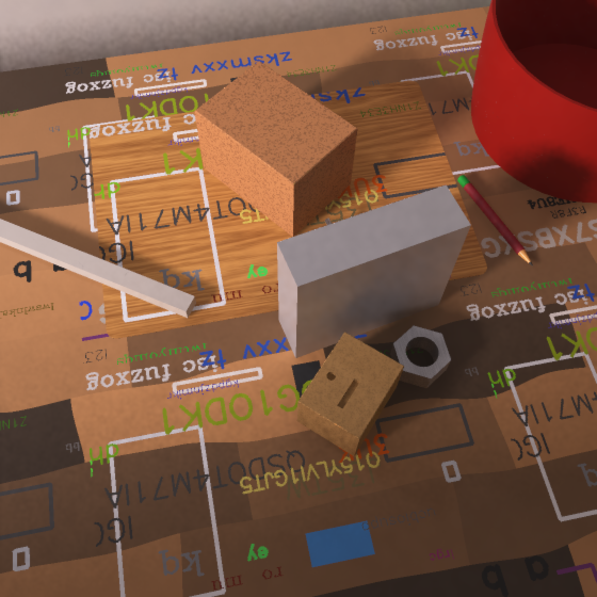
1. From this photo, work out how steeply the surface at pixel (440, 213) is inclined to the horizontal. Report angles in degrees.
0°
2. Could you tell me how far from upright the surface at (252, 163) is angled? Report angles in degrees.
0°
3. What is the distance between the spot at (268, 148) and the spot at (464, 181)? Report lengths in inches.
7.2 inches
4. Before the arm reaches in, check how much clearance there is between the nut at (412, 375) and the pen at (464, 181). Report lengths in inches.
4.3 inches
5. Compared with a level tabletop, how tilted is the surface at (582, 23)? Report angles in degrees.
83°
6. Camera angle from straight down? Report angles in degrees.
28°
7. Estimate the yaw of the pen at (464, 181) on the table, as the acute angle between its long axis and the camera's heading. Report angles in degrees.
31°
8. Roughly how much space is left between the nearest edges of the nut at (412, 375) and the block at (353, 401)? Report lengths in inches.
0.2 inches
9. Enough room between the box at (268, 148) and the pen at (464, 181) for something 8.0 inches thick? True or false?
false
